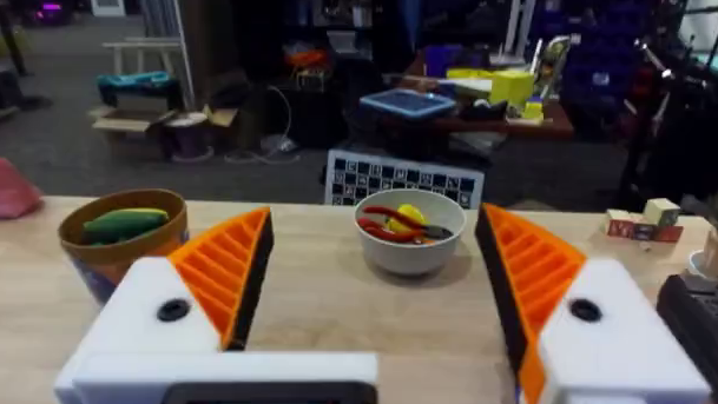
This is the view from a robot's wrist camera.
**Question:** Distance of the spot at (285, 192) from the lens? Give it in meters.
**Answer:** about 2.80 meters

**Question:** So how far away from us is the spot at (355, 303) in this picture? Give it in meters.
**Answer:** about 0.53 meters

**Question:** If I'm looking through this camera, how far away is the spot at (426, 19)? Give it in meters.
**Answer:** about 3.76 meters

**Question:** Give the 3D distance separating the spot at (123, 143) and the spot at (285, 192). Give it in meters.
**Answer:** about 1.63 meters

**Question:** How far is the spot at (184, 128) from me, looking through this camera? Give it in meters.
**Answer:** about 3.18 meters

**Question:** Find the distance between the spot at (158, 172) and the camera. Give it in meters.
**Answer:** about 3.07 meters

